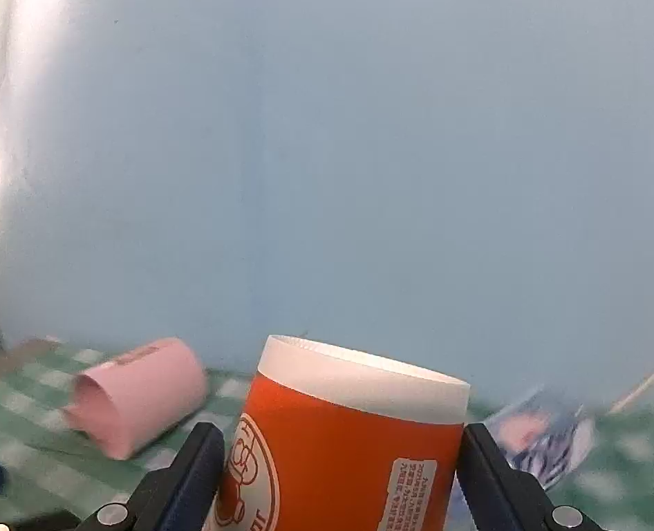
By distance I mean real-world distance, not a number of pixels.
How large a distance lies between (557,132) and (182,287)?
0.389 m

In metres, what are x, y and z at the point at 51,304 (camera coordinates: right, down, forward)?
(-0.383, 0.041, 0.501)

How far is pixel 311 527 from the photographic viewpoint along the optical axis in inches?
3.06

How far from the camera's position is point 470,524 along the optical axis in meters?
0.221

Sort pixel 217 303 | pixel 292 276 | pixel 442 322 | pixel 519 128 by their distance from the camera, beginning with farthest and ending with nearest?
pixel 217 303 → pixel 292 276 → pixel 442 322 → pixel 519 128

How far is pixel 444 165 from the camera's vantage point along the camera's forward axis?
1.111 ft

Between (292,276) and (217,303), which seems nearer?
(292,276)

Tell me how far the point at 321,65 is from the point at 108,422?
0.349 meters

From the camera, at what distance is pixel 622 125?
11.27 inches

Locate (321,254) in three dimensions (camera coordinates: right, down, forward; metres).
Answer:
(-0.005, -0.010, 0.385)

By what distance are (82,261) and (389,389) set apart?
19.49 inches

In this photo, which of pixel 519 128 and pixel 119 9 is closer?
pixel 519 128

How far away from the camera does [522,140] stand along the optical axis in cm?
31.6

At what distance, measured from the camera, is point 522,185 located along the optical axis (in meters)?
0.325

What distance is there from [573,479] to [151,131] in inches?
19.47

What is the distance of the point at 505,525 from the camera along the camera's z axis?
0.068 meters

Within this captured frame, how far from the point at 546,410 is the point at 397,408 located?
204 millimetres

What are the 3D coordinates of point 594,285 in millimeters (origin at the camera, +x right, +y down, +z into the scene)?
(237, 11, 324)

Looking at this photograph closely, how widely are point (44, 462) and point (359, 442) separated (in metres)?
0.321

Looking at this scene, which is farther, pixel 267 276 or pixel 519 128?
pixel 267 276

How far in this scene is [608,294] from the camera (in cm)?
32.2

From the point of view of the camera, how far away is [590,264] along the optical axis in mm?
321

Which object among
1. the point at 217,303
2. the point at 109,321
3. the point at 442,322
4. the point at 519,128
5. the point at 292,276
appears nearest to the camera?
the point at 519,128
